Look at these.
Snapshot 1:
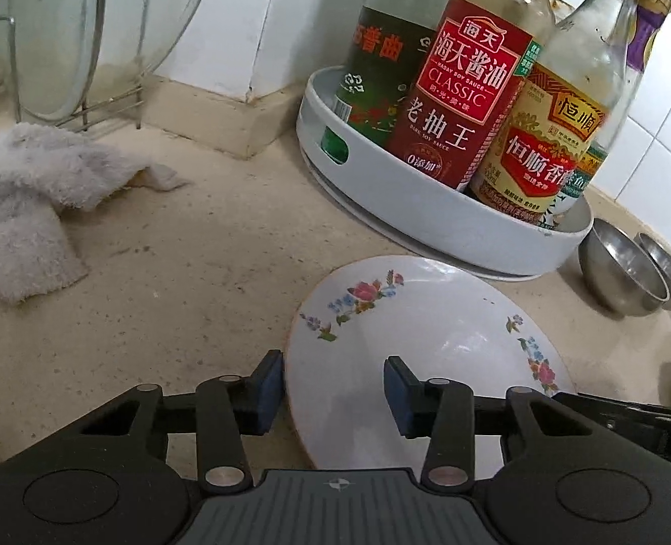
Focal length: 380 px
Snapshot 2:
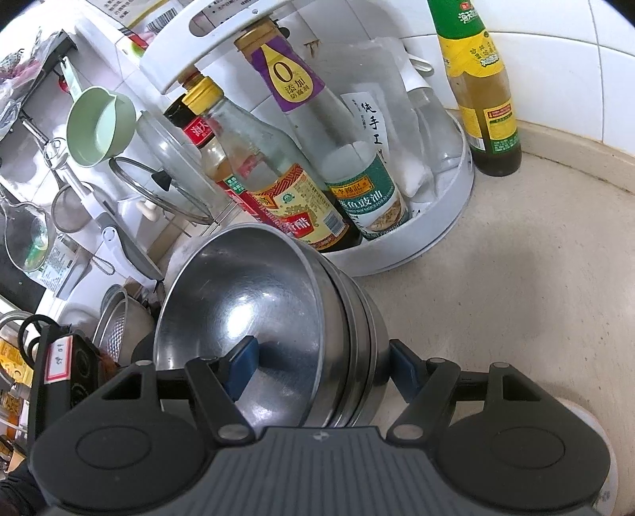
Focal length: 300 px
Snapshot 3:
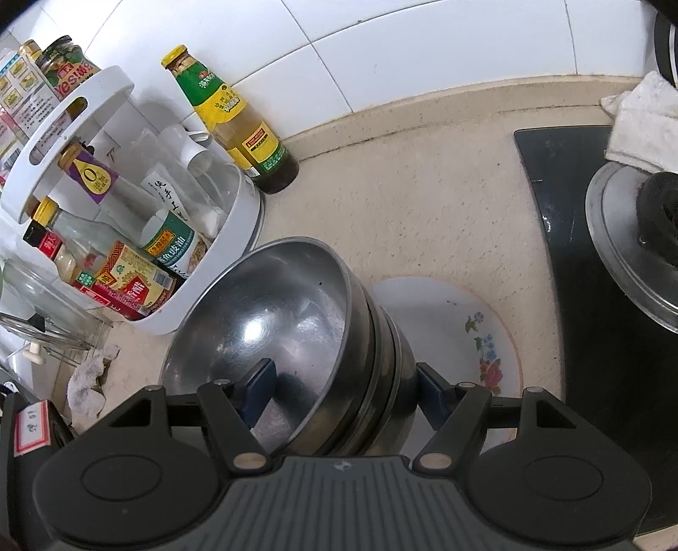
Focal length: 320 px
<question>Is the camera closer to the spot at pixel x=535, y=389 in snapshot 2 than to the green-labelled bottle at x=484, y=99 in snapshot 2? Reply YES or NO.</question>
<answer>YES</answer>
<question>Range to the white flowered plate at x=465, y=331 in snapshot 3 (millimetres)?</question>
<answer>185 millimeters</answer>
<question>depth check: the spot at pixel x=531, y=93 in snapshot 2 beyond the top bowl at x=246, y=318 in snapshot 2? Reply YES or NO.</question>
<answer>YES</answer>
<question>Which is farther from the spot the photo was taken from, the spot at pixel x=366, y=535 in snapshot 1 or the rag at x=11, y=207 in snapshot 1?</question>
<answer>the rag at x=11, y=207 in snapshot 1</answer>
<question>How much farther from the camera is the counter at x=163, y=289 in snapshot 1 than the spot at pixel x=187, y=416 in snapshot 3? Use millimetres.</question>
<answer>80 millimeters</answer>
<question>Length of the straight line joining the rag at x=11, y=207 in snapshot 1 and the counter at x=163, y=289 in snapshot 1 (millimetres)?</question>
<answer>89 millimeters</answer>
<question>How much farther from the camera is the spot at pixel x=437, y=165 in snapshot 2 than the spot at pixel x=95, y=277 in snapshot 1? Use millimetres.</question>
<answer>126 millimeters</answer>
